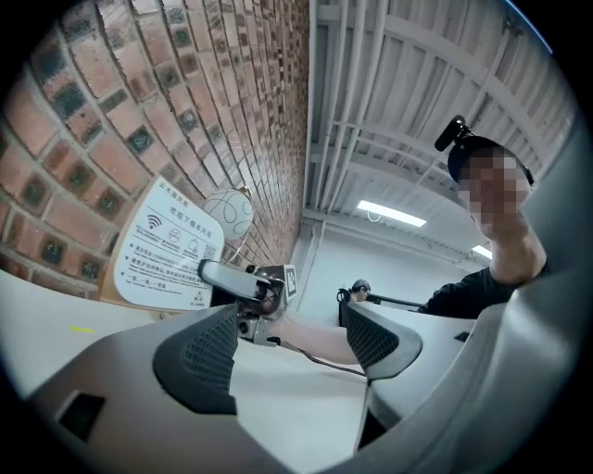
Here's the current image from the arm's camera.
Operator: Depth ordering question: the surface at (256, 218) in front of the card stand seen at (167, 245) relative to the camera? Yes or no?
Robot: no
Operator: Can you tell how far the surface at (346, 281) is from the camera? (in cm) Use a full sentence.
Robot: The distance between the lens and the surface at (346, 281) is 278.6cm.
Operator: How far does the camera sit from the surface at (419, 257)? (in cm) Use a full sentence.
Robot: In camera coordinates, the surface at (419, 257) has a depth of 288.0cm.
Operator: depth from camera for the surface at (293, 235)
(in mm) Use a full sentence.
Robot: Looking through the camera, the surface at (293, 235) is about 2401mm away.
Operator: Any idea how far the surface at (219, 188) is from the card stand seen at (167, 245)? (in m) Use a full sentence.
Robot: The distance of the surface at (219, 188) from the card stand seen at (167, 245) is about 0.366m.
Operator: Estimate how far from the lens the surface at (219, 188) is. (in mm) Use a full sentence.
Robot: From where the picture was taken, the surface at (219, 188) is about 416mm away.
